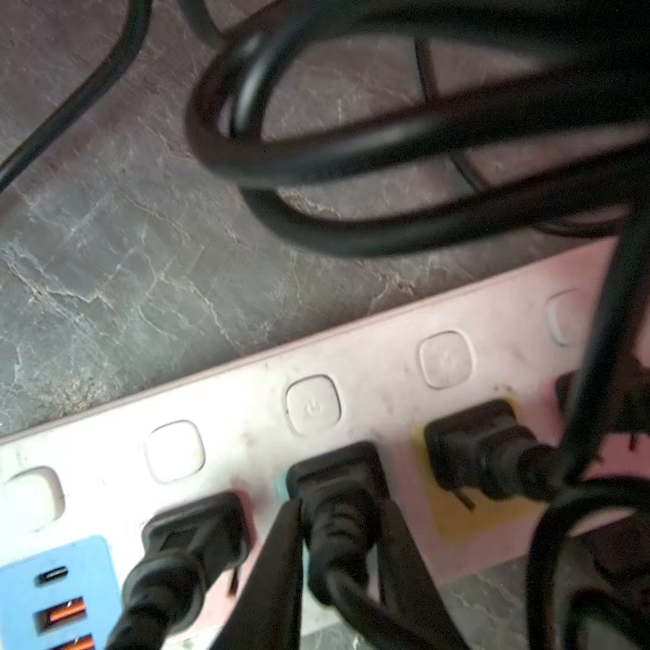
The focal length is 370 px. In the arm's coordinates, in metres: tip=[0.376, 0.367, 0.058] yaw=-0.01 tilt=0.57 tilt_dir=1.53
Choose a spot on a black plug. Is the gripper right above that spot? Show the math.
Black plug: at (338, 479)
Going straight down, the gripper lands at: (342, 526)
Gap right in the picture: about -0.001 m
Gap up in the picture: about 0.012 m
Picture right, in the arm's axes = (cos(yaw), sin(yaw)) = (cos(-0.01), sin(-0.01)) = (1.000, -0.010)
Picture up, in the arm's axes = (-sin(yaw), cos(yaw)) = (0.010, 1.000)
Move = gap right * picture right + gap up * picture up = -0.001 * (1.000, -0.010) + 0.012 * (0.010, 1.000) = (-0.001, 0.012) m
Target = tip + move = (0.376, 0.367) + (-0.001, 0.012) = (0.375, 0.379) m
Distance to move = sqrt((-0.001)^2 + 0.012^2) = 0.012 m
Lined up (within 0.02 m)? 0.012 < 0.02, so yes
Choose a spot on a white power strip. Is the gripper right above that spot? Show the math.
White power strip: at (333, 395)
Going straight down, the gripper lands at: (342, 526)
Gap right in the picture: about -0.002 m
Gap up in the picture: about 0.031 m
Picture right, in the arm's axes = (cos(yaw), sin(yaw)) = (cos(-0.01), sin(-0.01)) = (1.000, -0.010)
Picture up, in the arm's axes = (-sin(yaw), cos(yaw)) = (0.010, 1.000)
Move = gap right * picture right + gap up * picture up = -0.002 * (1.000, -0.010) + 0.031 * (0.010, 1.000) = (-0.002, 0.031) m
Target = tip + move = (0.376, 0.367) + (-0.002, 0.031) = (0.374, 0.398) m
Distance to move = sqrt((-0.002)^2 + 0.031^2) = 0.031 m
Lined up (within 0.02 m)? 0.031 >= 0.02, so no
